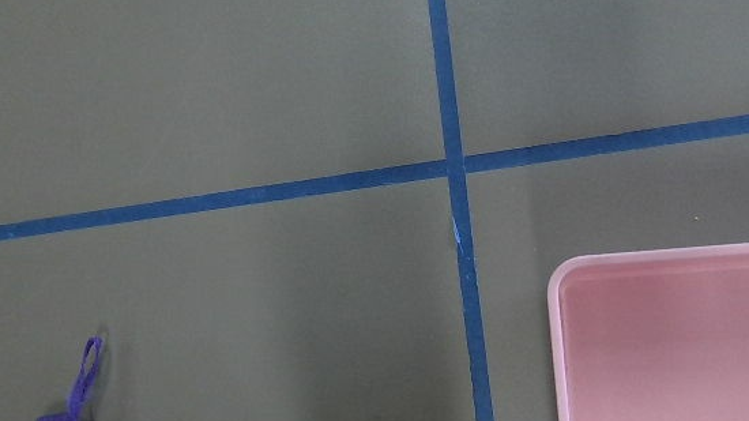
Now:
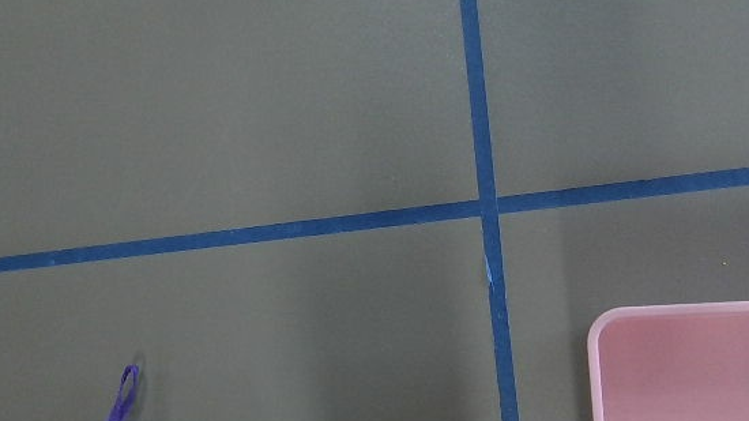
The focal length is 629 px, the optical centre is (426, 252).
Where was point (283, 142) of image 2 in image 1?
[245, 105]
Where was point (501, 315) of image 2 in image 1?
[470, 277]
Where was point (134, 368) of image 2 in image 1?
[97, 340]
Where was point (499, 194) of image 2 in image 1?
[465, 152]
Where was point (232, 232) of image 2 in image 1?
[194, 198]
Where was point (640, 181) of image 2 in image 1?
[609, 136]
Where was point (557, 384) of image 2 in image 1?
[528, 346]
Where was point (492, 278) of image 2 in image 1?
[460, 239]
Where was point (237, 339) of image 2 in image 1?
[202, 309]
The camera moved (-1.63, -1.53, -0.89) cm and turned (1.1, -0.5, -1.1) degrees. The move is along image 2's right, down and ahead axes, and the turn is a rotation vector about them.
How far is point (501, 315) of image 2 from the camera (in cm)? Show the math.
Same point in image 1: (470, 277)
Lens distortion: small
Corrected for the turn = (470, 277) rotated by (-1.1, 0.5, 1.1) degrees = (475, 290)
Shift in x = 475 - 501 = -26 px
Pixels from centre = 475 - 426 = 49 px
Depth = (focal length * move right - pixels from centre * move ahead) / shift = (629 * (-1.63) - 49 * (-0.89)) / (-26) = (-1025.27 - (-43.61)) / (-26) = -981.66 / (-26) = 37.8 cm
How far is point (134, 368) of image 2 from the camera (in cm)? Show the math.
Same point in image 1: (97, 340)
Lens distortion: small
Corrected for the turn = (97, 340) rotated by (-1.1, 0.5, 1.1) degrees = (101, 346)
Shift in x = 101 - 134 = -33 px
Pixels from centre = 101 - 426 = -325 px
Depth = (focal length * move right - pixels from centre * move ahead) / shift = (629 * (-1.63) - (-325) * (-0.89)) / (-33) = (-1025.27 - 289.25) / (-33) = -1314.52 / (-33) = 39.8 cm
